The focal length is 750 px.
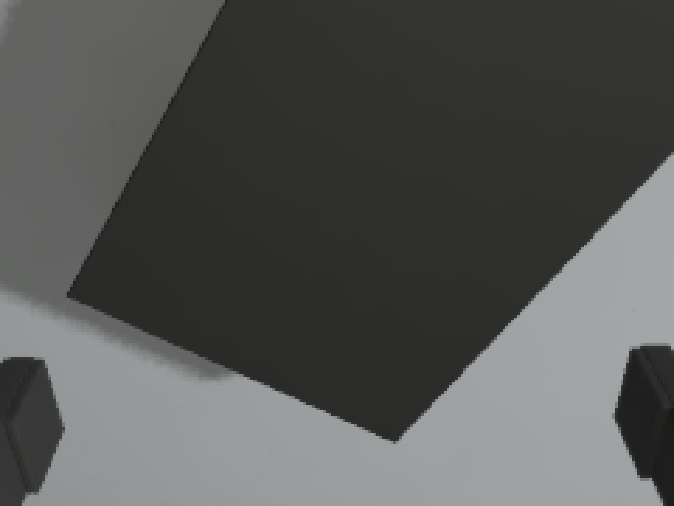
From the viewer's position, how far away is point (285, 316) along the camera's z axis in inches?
10.90

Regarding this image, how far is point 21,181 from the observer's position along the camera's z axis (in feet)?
1.063

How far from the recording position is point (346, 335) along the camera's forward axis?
0.924ft

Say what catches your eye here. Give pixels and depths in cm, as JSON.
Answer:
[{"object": "box", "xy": [400, 122], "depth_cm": 23.2}]

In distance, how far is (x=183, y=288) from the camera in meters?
0.270

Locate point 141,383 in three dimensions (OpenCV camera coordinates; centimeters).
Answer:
(-10.0, 6.7, 39.0)

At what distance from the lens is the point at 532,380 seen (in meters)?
0.384

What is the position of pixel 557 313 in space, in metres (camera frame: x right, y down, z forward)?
(0.106, 0.029, 0.359)

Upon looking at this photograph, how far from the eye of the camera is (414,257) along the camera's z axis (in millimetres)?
261

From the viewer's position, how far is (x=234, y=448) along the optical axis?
0.417m

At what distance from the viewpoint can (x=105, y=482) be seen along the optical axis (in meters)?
0.434
